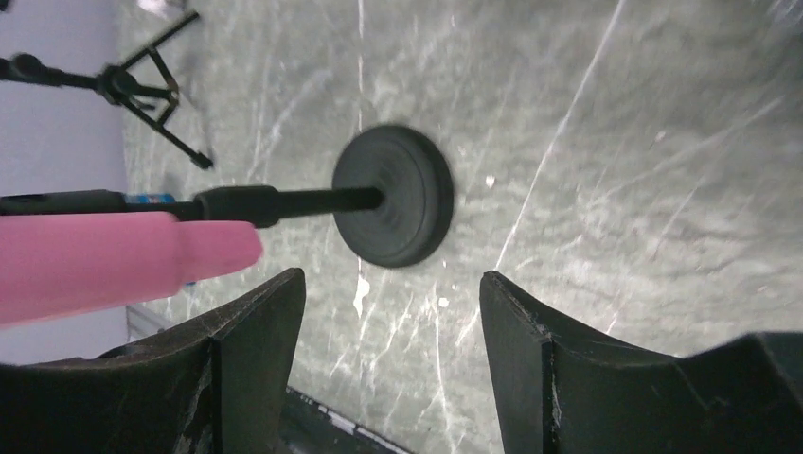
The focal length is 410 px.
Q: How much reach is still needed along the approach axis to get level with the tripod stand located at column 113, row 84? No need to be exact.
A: 295 mm.
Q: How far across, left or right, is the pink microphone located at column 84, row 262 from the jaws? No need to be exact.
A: 92 mm left.
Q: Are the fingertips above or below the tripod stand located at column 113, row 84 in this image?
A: Below.
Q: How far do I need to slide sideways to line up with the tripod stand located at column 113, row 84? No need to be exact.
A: 298 mm left.
